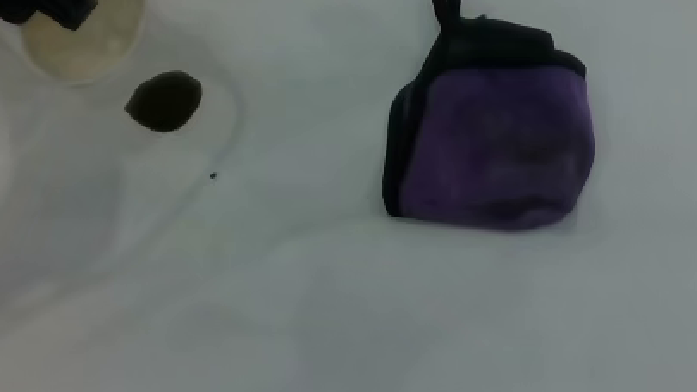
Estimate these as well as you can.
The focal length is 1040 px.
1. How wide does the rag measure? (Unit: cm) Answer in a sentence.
To grasp the rag, the gripper must open about 11.3 cm.
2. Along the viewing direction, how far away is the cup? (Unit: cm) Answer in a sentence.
By my estimate, the cup is 61.3 cm from the camera.
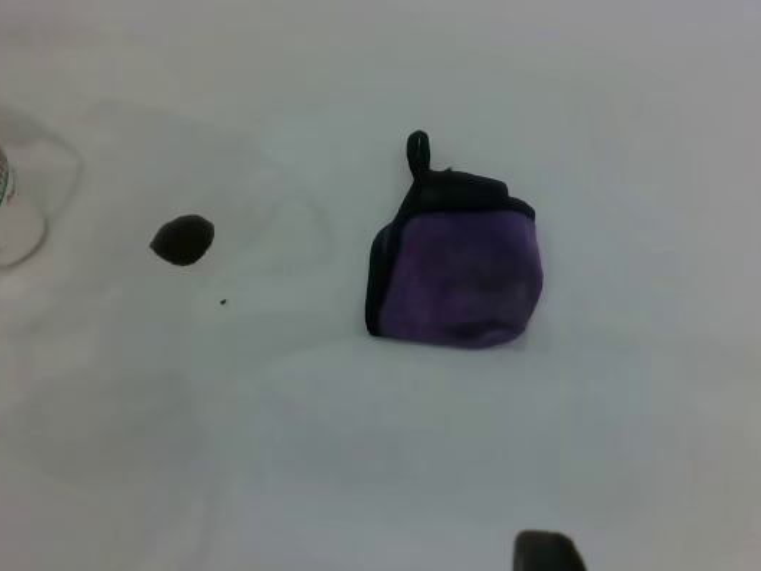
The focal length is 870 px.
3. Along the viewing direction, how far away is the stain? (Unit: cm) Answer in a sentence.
By my estimate, the stain is 61.9 cm from the camera.
